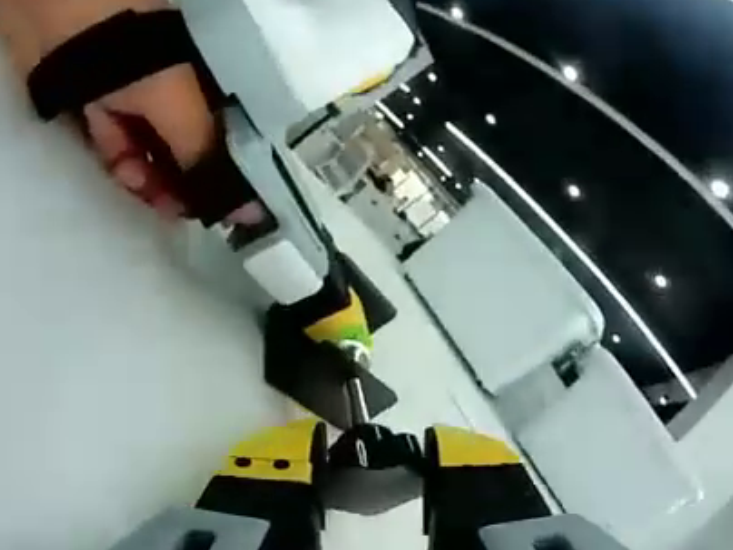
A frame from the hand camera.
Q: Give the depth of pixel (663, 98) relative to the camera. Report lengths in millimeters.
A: 1987mm
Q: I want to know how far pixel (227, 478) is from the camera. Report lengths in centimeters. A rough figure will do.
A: 7cm
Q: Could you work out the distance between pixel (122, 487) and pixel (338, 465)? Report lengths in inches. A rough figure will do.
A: 2in
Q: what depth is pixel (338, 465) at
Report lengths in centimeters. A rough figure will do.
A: 10cm
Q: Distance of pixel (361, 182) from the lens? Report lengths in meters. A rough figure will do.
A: 3.34m
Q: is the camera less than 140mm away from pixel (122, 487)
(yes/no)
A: yes
